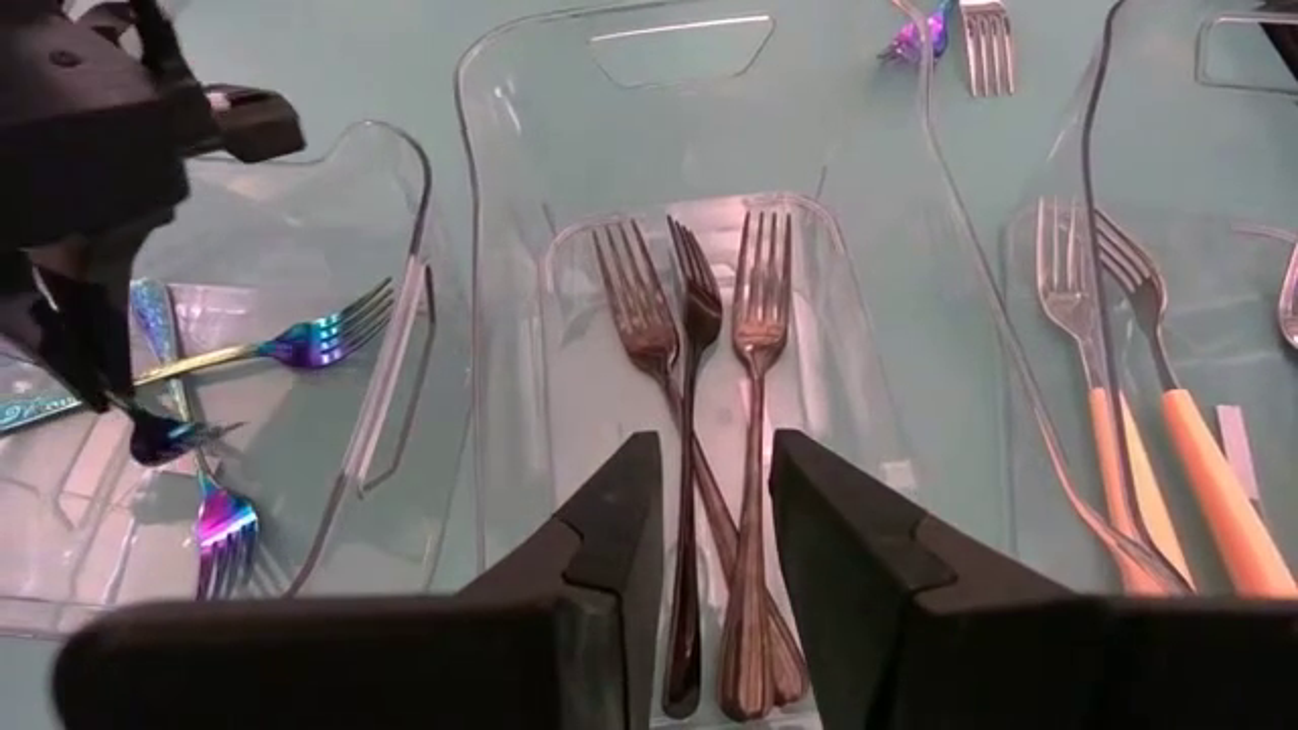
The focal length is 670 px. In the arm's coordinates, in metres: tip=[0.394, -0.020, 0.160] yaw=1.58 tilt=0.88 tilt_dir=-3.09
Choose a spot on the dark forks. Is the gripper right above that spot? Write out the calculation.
Dark forks: pixel (700, 345)
Where the gripper would land: (700, 623)
Gap right in the image ≈ 0.004 m
Gap up in the image ≈ 0.114 m
Image right, in the arm's axes = (cos(yaw), sin(yaw)) = (cos(1.58), sin(1.58)) = (-0.009, 1.000)
Image up, in the arm's axes = (-sin(yaw), cos(yaw)) = (-1.000, -0.009)
Move = gap right × image right + gap up × image up = 0.004 × (-0.009, 1.000) + 0.114 × (-1.000, -0.009) = (-0.114, 0.003) m
Goal = tip + move = (0.394, -0.020) + (-0.114, 0.003) = (0.280, -0.017) m
Length of the move = √((-0.114)² + 0.003²) = 0.114 m
Lined up (within 0.02 m)? 0.114 ≥ 0.02, so no
